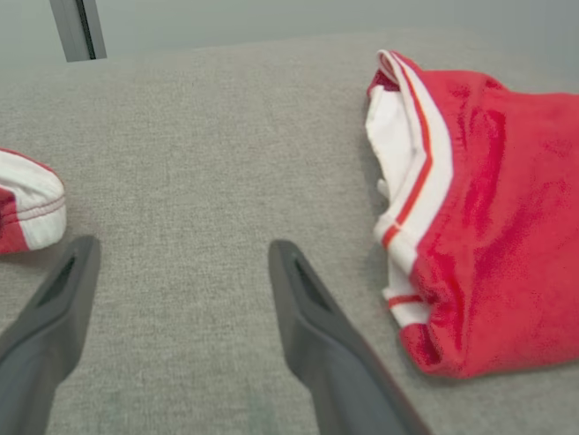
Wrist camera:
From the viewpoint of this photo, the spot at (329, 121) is 26.6cm away.
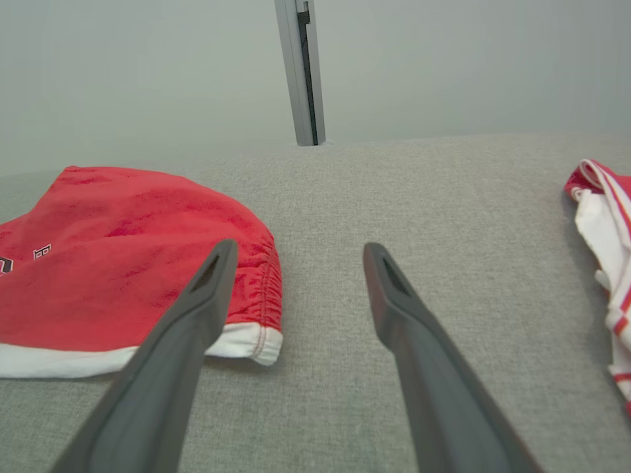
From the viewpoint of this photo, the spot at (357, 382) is 15.6cm away.
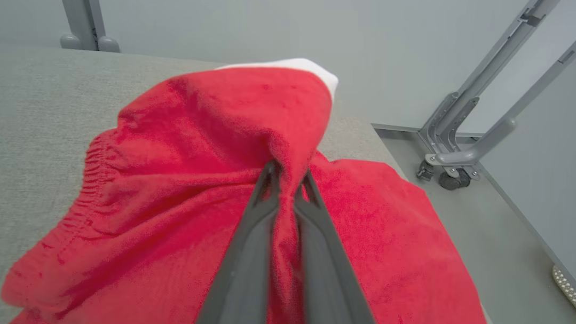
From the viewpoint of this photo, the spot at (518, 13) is 63.7cm away.
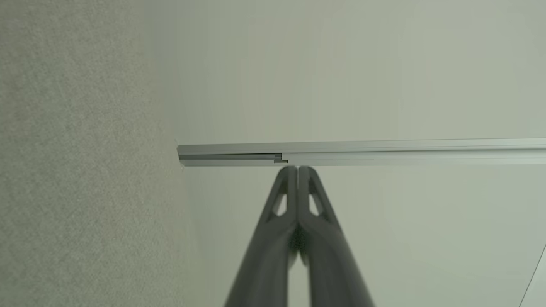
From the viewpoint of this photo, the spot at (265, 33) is 54.7cm away.
